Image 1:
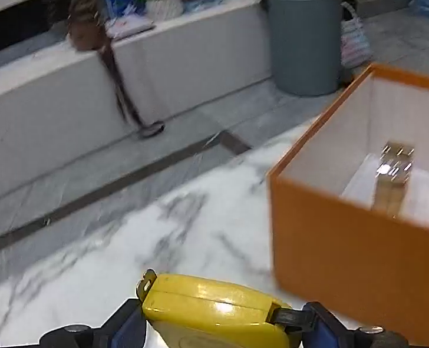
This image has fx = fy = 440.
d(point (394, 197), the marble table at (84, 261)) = 29 cm
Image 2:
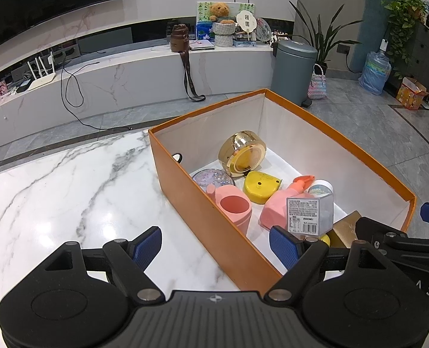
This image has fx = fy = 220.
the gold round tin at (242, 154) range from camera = 32 cm
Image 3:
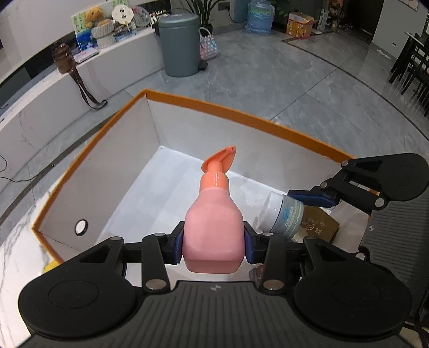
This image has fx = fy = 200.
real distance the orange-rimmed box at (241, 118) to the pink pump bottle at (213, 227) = 13 cm
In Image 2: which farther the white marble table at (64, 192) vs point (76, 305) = The white marble table at (64, 192)
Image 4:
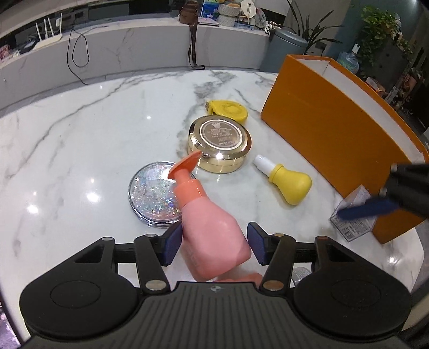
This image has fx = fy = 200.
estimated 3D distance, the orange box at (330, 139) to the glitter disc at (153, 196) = 22 cm
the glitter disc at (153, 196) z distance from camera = 18 cm
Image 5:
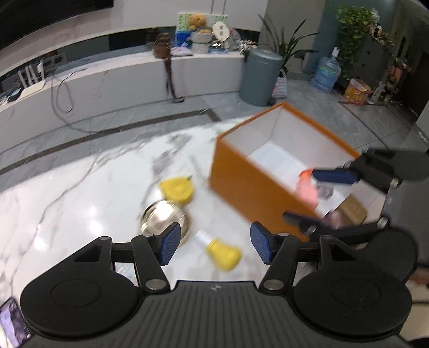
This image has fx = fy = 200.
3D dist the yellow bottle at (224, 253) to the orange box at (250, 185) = 10 cm
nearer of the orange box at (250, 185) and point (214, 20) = The orange box at (250, 185)
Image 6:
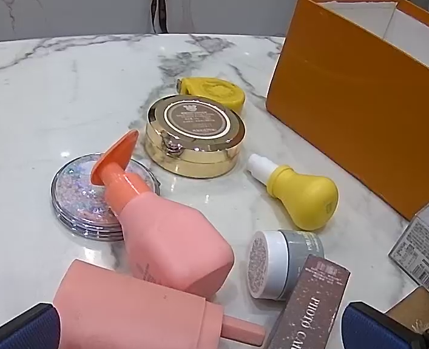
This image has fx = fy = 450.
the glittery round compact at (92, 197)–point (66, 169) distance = 3 cm
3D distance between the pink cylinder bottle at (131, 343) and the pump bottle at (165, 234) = 7 cm
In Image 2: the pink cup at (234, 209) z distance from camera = 26 cm
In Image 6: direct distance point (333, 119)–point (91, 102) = 21 cm
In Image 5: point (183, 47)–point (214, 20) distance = 32 cm
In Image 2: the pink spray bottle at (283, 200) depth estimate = 28 cm
